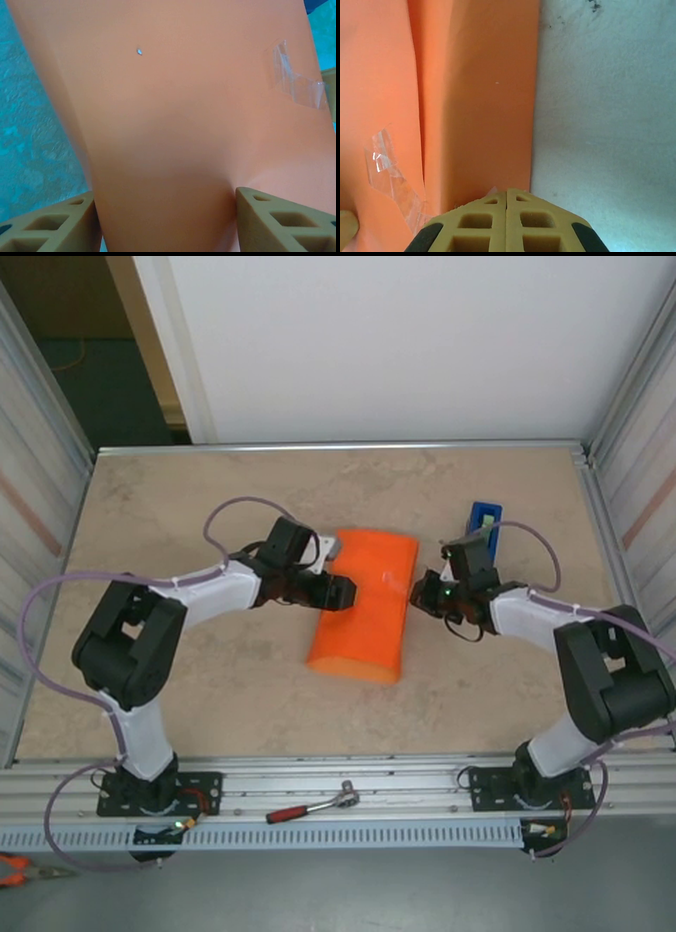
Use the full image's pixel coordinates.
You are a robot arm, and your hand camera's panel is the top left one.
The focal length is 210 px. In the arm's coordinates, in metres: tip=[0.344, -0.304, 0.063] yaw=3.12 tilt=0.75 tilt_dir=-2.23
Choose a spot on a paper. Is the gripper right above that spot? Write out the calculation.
Paper: at (174, 131)
Going straight down, the gripper lands at: (167, 199)
Gap right in the image ≈ -0.007 m, after correcting for the viewing angle (in raw pixels, the point is right of the landing spot)
Gap up in the image ≈ 0.030 m
Image right, in the arm's axes = (cos(yaw), sin(yaw)) = (cos(3.12), sin(3.12)) = (-1.000, 0.022)
Image up, in the arm's axes = (-sin(yaw), cos(yaw)) = (-0.022, -1.000)
Move = gap right × image right + gap up × image up = -0.007 × (-1.000, 0.022) + 0.030 × (-0.022, -1.000) = (0.006, -0.030) m
New position = tip + move = (0.344, -0.304) + (0.006, -0.030) = (0.350, -0.334) m
Length of the move = √(0.006² + (-0.030)²) = 0.031 m
Lined up (within 0.02 m)? 0.031 ≥ 0.02, so no
